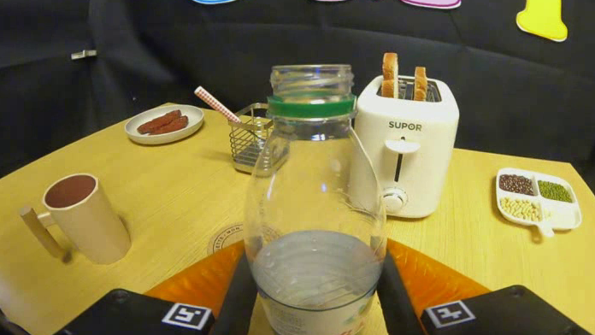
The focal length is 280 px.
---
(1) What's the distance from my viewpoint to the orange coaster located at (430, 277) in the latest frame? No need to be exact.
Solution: I'd estimate 102mm.
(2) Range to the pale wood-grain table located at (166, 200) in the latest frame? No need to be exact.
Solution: It's 380mm away.
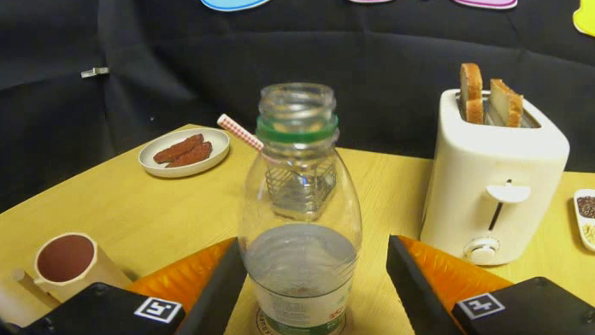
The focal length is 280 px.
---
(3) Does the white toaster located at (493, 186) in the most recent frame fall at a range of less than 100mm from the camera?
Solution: Nope
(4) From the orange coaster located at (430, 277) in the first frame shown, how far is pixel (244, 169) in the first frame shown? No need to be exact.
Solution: The distance is about 378mm.
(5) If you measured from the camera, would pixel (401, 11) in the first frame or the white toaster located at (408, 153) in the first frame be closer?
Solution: That's the white toaster located at (408, 153) in the first frame.
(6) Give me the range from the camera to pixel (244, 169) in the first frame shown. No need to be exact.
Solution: 448mm or so.
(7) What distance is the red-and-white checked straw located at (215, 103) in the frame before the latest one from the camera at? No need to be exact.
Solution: Maybe 390mm.
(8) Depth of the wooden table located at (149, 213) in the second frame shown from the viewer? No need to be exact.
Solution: 380mm.
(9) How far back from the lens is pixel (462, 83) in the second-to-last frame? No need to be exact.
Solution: About 500mm from the camera.
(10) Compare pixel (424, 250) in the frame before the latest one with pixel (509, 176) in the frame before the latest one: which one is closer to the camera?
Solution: Pixel (424, 250) in the frame before the latest one is closest.
